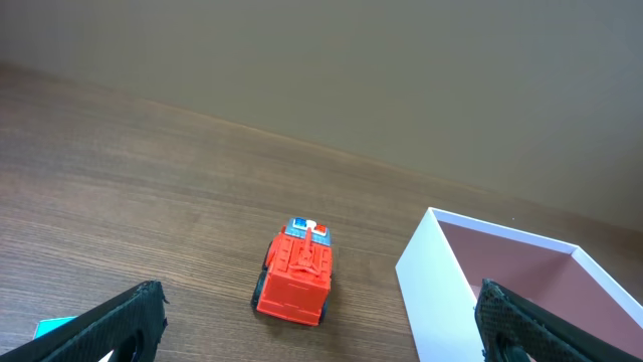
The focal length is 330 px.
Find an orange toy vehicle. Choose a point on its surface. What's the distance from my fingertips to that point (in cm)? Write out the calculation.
Where the fingertips would meet: pixel (318, 297), depth ≈ 9.5 cm
Orange toy vehicle: pixel (293, 283), depth ≈ 24.6 cm
Ahead = object depth - fingertip depth = 24.6 - 9.5 = 15.1 cm
Right of the fingertips ≈ -2.0 cm
Down from the fingertips ≈ 4.2 cm
Total distance = sqrt(ahead^2 + right^2 + down^2) = sqrt(15.1^2 + (-2.0)^2 + 4.2^2) = 15.8 cm
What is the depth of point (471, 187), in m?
0.671
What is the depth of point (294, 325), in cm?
28.1
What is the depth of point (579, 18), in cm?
52.6
